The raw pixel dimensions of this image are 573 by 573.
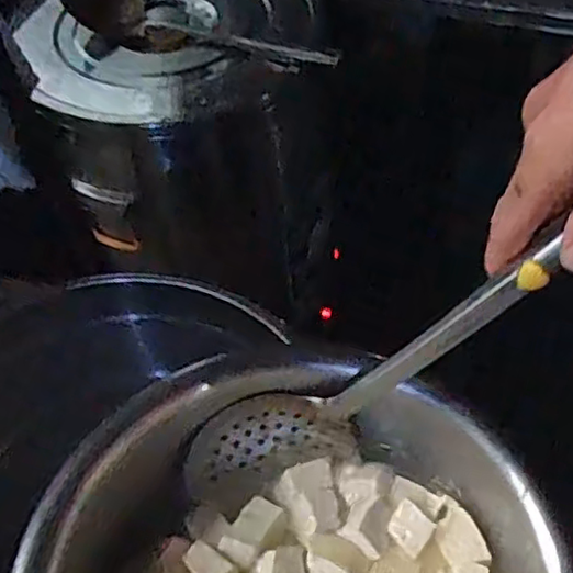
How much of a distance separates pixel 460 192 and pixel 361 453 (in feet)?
2.282

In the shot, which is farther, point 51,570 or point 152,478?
point 152,478

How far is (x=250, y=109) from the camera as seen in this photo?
0.960 metres

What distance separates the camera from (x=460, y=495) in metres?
0.466

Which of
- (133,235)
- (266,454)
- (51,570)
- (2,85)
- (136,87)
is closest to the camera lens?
(51,570)

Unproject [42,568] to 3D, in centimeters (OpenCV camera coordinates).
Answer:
(-13.2, 15.2, 39.4)

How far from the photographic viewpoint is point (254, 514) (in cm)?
46.2

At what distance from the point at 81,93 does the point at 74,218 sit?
0.166 m

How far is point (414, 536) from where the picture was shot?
44.5 centimetres

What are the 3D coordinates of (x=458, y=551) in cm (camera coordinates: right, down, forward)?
(10.9, 16.9, 44.0)

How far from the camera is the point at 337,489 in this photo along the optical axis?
18.44 inches

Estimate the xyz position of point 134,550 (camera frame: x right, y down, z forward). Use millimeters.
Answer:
(-96, 167, 457)

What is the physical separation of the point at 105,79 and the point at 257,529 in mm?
676

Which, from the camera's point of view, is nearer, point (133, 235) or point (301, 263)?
point (133, 235)

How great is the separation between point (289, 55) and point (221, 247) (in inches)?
11.49

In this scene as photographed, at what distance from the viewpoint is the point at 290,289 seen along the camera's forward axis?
1172 millimetres

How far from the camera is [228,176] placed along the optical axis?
102.1cm

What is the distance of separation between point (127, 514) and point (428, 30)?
878 mm

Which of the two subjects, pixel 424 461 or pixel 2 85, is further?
pixel 2 85

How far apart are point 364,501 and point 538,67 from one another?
33.09 inches

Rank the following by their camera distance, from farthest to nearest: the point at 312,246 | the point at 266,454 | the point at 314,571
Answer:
the point at 312,246, the point at 266,454, the point at 314,571

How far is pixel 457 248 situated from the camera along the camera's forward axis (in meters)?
1.158

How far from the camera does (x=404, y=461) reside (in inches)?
19.01
